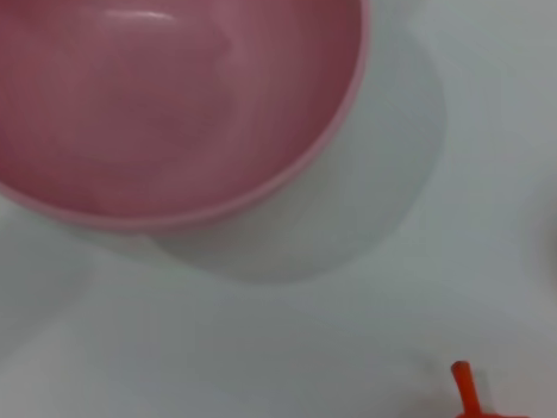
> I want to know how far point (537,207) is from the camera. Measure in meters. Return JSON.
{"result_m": 0.279}
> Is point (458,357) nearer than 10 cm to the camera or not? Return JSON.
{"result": false}
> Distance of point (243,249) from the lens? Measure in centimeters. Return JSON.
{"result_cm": 29.9}
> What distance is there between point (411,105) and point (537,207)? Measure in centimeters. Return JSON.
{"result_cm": 7.6}
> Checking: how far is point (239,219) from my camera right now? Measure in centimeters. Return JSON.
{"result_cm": 30.8}
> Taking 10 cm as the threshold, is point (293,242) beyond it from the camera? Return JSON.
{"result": true}
